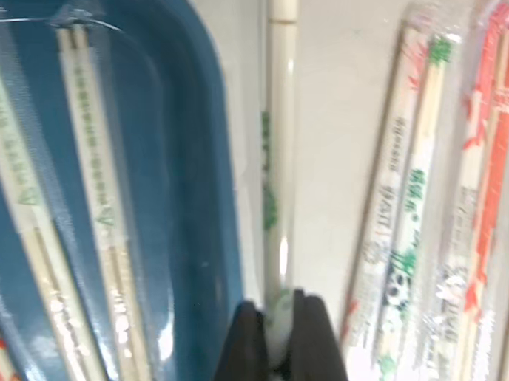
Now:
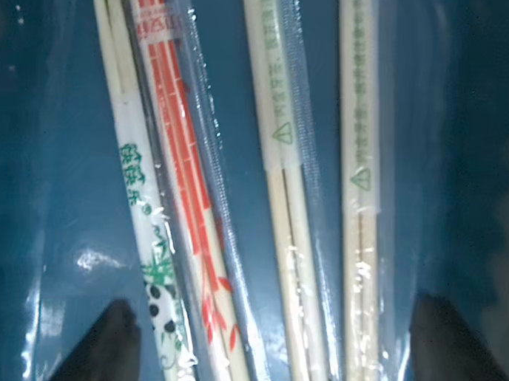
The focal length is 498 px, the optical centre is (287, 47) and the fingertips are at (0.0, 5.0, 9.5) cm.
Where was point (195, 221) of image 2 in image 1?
out of view
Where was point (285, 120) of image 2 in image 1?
[28, 186]
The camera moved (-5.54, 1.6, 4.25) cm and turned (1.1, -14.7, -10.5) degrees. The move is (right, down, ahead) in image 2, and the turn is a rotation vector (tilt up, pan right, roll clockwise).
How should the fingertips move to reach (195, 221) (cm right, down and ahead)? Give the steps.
Match in image 1: out of view, so can't triangulate
Depth ≈ 16.8 cm
Right of the camera ≈ -3.1 cm
Down from the camera ≈ 5.5 cm
From the fingertips = (right, down, depth) − fingertips = (-3.1, 5.5, 16.8) − (0.0, 5.0, 9.5) = (-3.1, 0.5, 7.3) cm
Would the fingertips close on that exact spot? no
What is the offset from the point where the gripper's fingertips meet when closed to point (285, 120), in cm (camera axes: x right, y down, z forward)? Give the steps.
Match in image 1: (28, 186)
Lens distortion: small
Corrected for the turn = (28, 186) rotated by (-1.1, 14.7, 10.5) degrees = (154, 148)
Shift in x = 154 − 285 = -131 px
Pixels from centre = 154 − 287 = -133 px
Depth = (focal length × move right − pixels from centre × move ahead) / shift = (498 × (-5.54) − (-133) × 4.25) / (-131) = (-2758.92 − (-565.25)) / (-131) = -2193.67 / (-131) = 16.7 cm
Right of the camera ≈ -0.1 cm
Down from the camera ≈ 2.3 cm
From the fingertips = (right, down, depth) − fingertips = (-0.1, 2.3, 16.7) − (0.0, 5.0, 9.5) = (-0.1, -2.7, 7.2) cm
Would the fingertips close on that exact spot? no
